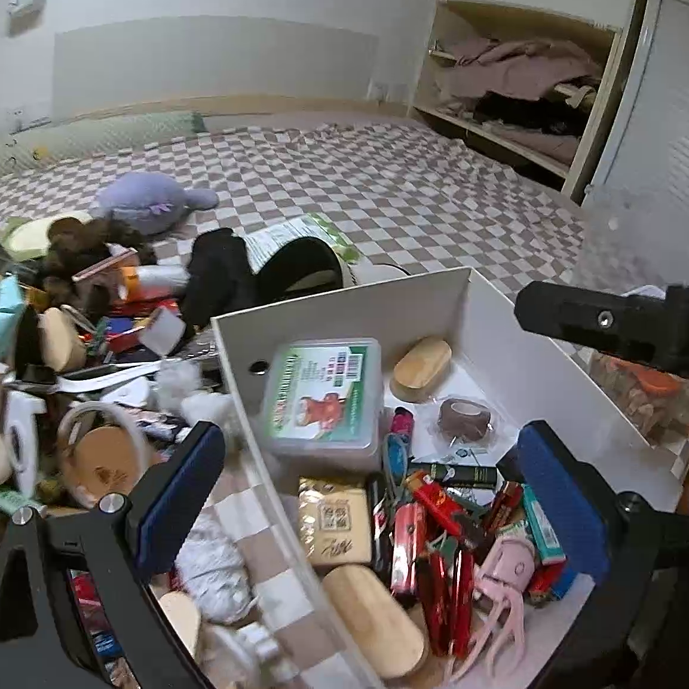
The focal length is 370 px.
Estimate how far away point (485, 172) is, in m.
1.00
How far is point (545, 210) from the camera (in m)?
0.89
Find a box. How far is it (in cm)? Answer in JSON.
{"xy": [519, 371], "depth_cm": 34.0}
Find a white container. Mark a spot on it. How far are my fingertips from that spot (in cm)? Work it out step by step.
Where the fingertips would meet: at (367, 418), depth ≈ 13.1 cm
White container: at (319, 412), depth ≈ 25.8 cm
Forward = object depth − fingertip depth = 25.8 − 13.1 = 12.7 cm
Right of the fingertips ≈ -3.4 cm
Down from the fingertips ≈ 3.0 cm
Total distance = √(forward² + right² + down²) = √(12.7² + (-3.4)² + 3.0²) = 13.5 cm
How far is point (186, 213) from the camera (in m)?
0.58
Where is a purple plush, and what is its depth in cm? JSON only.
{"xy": [150, 202], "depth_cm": 46.5}
